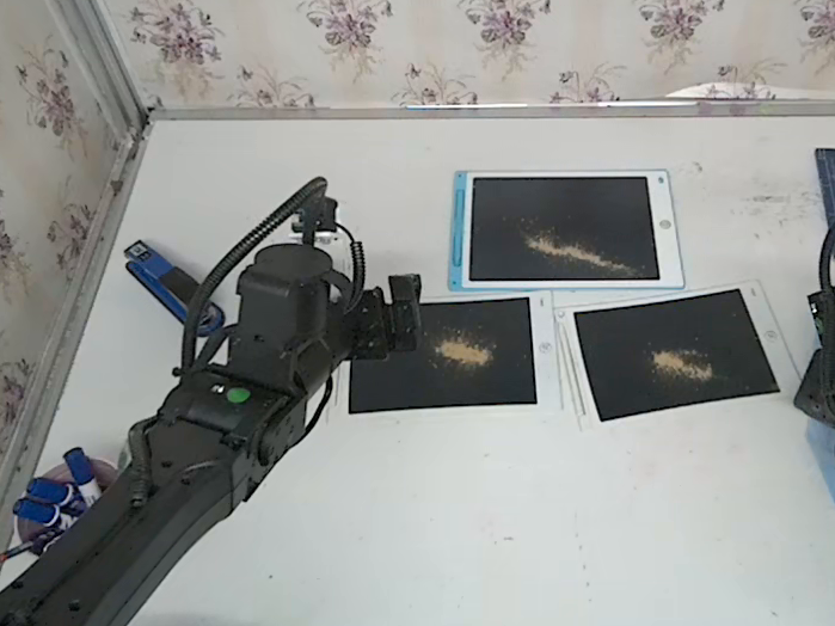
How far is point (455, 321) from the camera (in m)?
1.01
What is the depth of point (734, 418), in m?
0.95
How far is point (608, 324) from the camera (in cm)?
101.9
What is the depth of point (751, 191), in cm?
115.3
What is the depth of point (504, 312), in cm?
102.1
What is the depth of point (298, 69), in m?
1.23
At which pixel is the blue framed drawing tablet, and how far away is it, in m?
(513, 232), 1.098 m
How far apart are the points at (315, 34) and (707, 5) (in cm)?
53.1
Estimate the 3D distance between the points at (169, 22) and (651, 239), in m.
0.70
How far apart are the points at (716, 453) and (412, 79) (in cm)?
64.8
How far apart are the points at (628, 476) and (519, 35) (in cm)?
59.7
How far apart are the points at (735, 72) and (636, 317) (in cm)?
43.4
